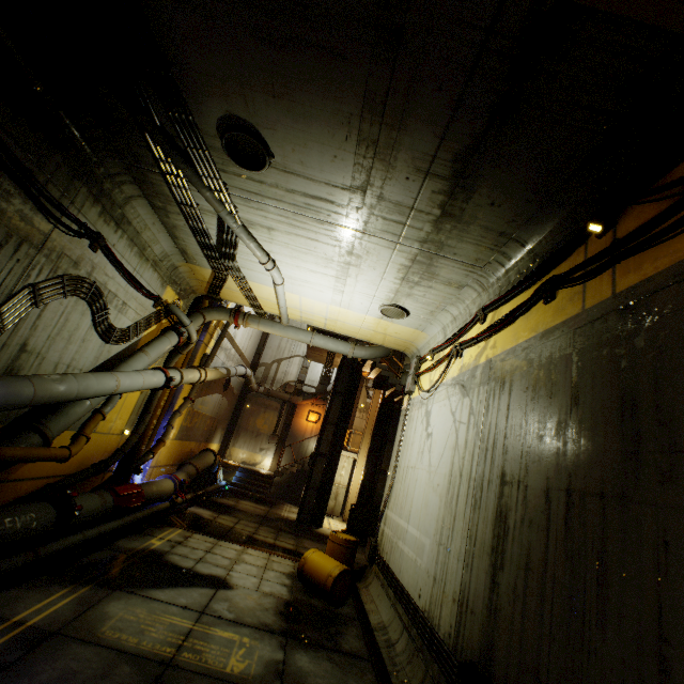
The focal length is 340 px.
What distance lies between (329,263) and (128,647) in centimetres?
733

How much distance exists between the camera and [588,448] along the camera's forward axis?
11.3 ft

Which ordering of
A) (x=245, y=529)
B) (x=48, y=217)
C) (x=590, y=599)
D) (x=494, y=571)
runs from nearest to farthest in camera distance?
(x=590, y=599) < (x=494, y=571) < (x=48, y=217) < (x=245, y=529)

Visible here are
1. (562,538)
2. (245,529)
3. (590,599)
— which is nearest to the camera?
(590,599)

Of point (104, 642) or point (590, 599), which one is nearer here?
point (590, 599)

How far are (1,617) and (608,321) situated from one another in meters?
8.17

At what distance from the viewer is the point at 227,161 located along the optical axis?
5.91 m

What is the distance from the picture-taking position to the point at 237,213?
7039mm

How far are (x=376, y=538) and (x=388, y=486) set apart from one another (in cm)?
146

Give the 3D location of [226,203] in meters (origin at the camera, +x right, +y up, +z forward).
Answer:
(-2.30, 2.74, 6.77)

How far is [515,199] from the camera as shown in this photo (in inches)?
198

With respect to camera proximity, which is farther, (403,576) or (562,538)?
(403,576)

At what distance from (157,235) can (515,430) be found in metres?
9.20

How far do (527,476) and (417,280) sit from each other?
4.70 metres

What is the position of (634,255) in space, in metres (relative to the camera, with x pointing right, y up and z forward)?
(3.05, 0.90, 3.57)

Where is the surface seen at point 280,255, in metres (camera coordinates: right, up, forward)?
(-1.50, 2.11, 8.38)

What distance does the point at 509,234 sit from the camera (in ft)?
18.8

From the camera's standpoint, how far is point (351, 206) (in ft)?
20.1

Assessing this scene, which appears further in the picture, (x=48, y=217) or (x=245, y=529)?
(x=245, y=529)

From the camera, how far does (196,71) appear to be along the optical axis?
4.52 metres

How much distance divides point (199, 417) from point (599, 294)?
1642 cm

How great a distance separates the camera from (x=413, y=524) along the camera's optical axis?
759 cm

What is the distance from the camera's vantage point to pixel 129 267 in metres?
8.40
